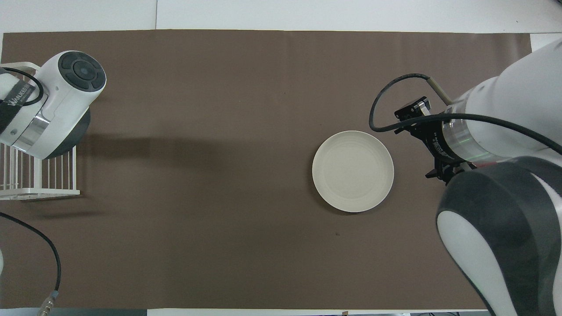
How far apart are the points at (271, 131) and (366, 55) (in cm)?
36.2
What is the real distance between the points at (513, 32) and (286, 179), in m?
0.811
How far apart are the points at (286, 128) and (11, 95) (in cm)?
60.2
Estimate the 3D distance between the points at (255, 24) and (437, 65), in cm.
55.5
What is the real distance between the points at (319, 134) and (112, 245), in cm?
65.3
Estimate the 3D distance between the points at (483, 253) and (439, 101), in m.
0.763
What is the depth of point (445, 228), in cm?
25.5
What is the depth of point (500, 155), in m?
0.309
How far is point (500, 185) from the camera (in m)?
0.220
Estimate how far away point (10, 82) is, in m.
0.430
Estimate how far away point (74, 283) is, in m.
0.811
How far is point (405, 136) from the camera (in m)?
0.869
